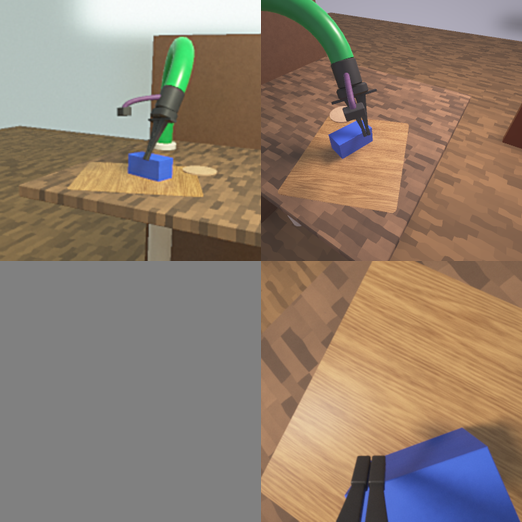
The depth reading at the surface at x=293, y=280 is 1014 mm.
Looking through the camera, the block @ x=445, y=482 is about 105 mm away.
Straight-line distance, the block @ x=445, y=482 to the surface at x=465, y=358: 116 mm.
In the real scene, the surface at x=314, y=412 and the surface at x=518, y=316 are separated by 239 mm, point to point.
